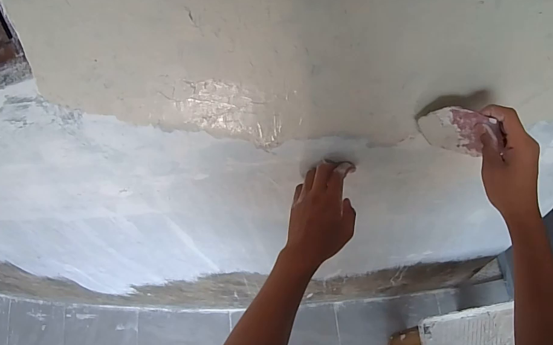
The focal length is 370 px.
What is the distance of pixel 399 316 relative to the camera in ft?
4.166

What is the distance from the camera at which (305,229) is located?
0.471m

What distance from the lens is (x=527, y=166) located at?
322mm

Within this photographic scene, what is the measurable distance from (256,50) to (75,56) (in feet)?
0.648

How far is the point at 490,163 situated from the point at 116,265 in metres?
0.914

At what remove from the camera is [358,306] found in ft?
4.319

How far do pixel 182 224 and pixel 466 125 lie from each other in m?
0.520

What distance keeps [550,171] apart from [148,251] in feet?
2.821

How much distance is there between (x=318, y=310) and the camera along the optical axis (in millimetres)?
1318

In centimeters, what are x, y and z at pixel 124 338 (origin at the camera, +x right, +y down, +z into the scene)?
(-66.7, 66.5, 134.3)

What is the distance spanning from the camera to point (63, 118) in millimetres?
421

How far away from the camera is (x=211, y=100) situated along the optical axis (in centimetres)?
40.6

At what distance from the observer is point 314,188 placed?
0.497 meters

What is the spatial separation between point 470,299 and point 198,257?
1.067 metres

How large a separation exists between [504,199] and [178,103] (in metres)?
0.375

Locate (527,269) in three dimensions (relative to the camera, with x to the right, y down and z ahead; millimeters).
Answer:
(268, 110, 328)

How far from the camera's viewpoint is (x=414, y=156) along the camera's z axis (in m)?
0.493

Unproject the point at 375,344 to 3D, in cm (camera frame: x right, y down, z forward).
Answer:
(33.6, 63.6, 122.4)
